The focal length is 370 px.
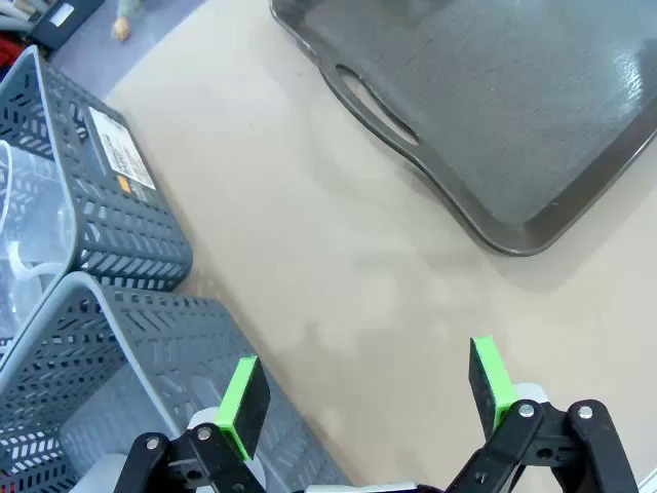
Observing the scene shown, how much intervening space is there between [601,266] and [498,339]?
9.1 centimetres

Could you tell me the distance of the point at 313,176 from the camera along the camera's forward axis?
0.861ft

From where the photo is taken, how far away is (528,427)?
0.262ft

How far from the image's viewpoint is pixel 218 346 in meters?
0.219

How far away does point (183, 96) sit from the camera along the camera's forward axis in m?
0.299

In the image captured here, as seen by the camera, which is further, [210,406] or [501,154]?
[501,154]

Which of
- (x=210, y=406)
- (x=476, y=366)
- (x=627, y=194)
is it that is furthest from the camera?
(x=627, y=194)

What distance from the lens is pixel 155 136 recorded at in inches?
11.90

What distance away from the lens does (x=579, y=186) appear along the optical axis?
0.684ft

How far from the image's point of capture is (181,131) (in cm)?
29.5

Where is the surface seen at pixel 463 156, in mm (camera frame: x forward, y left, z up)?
(235, -89, 64)

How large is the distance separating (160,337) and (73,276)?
0.176ft

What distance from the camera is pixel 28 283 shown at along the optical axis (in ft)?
0.979

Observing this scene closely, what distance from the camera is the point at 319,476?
207 mm

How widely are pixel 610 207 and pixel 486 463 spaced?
0.228 metres

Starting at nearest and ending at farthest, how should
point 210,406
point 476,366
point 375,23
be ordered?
point 476,366 → point 210,406 → point 375,23

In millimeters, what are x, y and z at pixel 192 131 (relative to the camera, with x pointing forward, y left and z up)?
(292, 118, 102)

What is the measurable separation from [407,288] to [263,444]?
0.433 feet

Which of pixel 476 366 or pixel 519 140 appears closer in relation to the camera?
pixel 476 366

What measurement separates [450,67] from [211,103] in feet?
0.641

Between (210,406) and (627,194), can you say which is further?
(627,194)

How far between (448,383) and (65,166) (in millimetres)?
269

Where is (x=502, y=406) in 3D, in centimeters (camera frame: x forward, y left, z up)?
(9.4, -5.0, -4.5)
